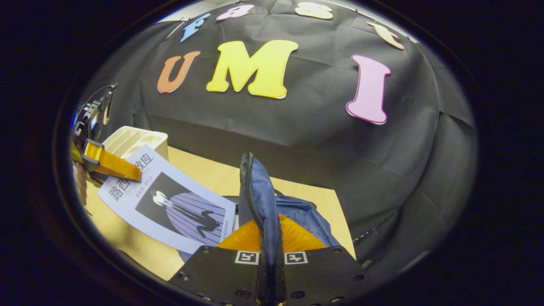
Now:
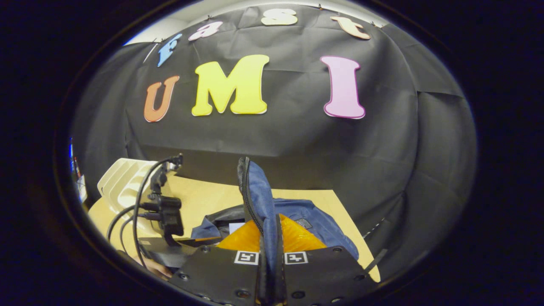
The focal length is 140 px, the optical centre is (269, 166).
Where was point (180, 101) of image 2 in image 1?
[197, 75]
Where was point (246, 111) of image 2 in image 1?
[263, 94]
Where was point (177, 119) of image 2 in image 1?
[190, 93]
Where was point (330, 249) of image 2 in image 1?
on the gripper
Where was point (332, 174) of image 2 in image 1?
[338, 174]
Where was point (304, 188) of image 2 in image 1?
[307, 182]
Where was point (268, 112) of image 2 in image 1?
[287, 99]
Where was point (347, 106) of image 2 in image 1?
[370, 109]
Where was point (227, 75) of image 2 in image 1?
[250, 55]
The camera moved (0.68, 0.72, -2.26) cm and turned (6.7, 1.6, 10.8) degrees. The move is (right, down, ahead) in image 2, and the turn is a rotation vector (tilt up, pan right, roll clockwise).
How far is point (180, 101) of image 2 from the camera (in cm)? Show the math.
Match in image 1: (197, 75)
Lens distortion: too large to triangulate
Estimated depth ≈ 50.3 cm
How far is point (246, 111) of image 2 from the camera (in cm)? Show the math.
Match in image 1: (263, 94)
Lens distortion: too large to triangulate
Estimated depth ≈ 49.4 cm
